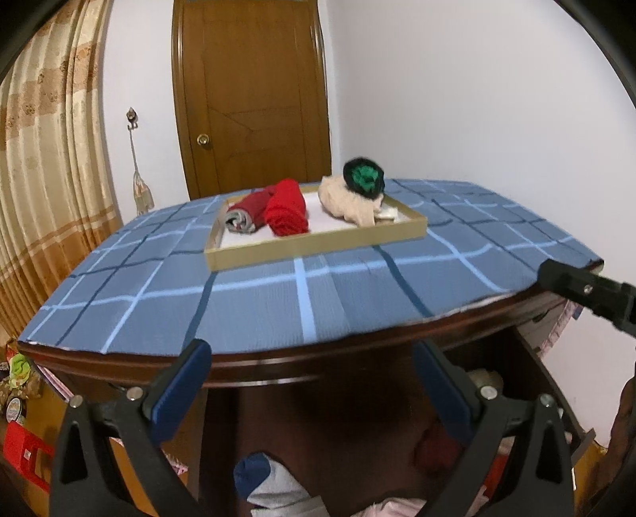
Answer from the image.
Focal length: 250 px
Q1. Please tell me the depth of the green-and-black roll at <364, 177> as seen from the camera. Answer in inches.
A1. 13.4 inches.

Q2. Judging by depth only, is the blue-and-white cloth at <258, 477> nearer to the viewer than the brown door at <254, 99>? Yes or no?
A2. Yes.

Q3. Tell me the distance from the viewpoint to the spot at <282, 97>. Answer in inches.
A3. 45.0 inches.

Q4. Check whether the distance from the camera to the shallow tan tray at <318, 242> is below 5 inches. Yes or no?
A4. No.

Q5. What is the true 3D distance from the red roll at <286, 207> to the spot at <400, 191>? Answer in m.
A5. 0.353 meters.

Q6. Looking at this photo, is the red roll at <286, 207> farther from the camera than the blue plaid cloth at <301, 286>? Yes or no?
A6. Yes.

